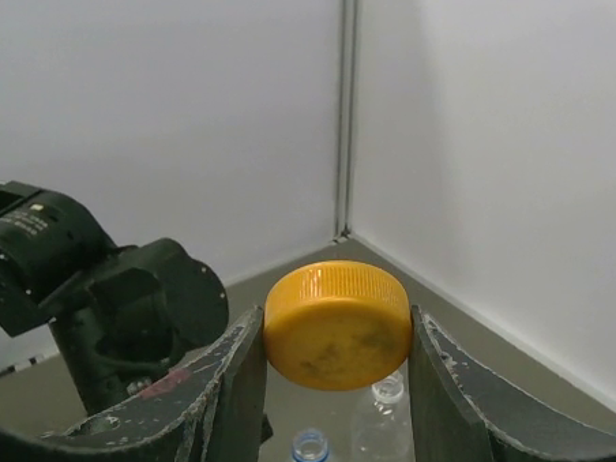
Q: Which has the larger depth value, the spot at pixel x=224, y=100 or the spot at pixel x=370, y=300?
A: the spot at pixel x=224, y=100
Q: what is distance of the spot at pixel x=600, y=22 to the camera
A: 64.3 cm
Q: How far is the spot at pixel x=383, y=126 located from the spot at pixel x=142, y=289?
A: 77.9 cm
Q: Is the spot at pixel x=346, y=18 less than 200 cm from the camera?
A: yes
